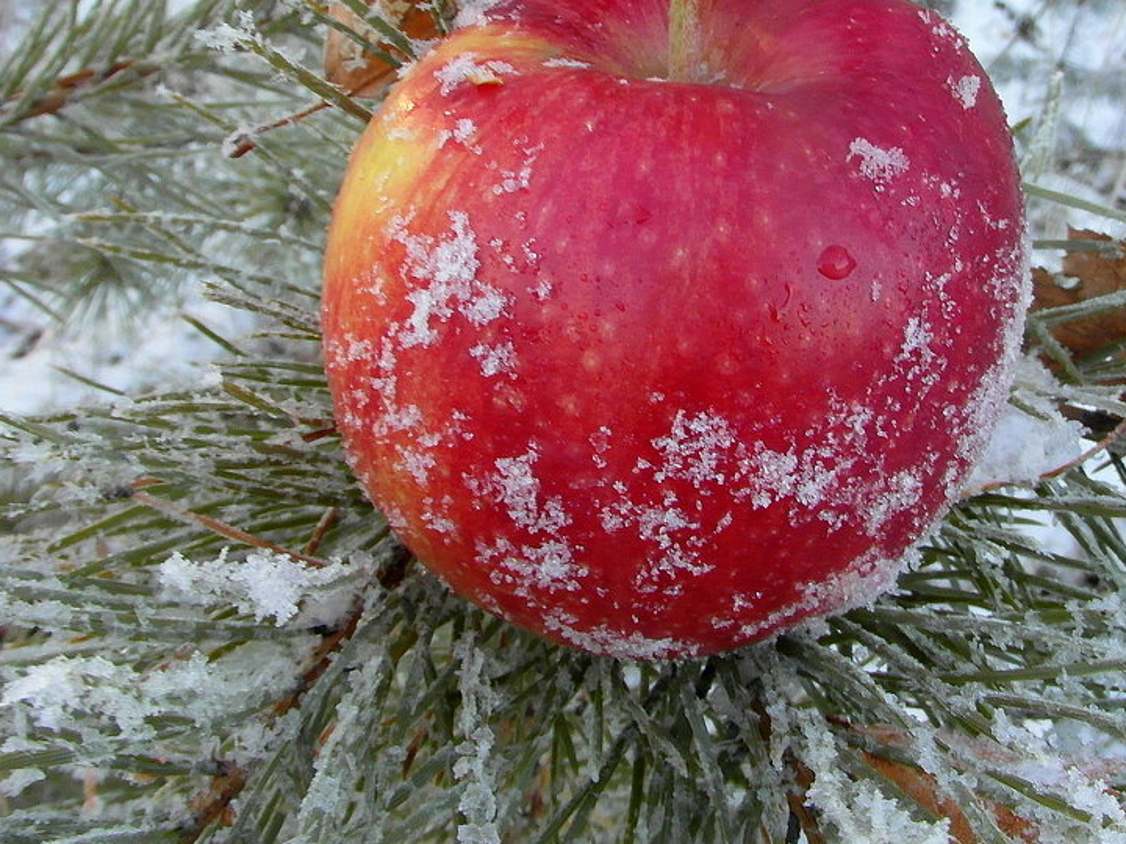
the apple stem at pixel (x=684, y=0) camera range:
14.8cm.
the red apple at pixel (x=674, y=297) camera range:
13.2cm.
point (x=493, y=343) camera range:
13.5cm.
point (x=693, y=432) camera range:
13.4cm.
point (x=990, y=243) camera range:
14.6cm.
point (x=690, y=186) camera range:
13.3cm.
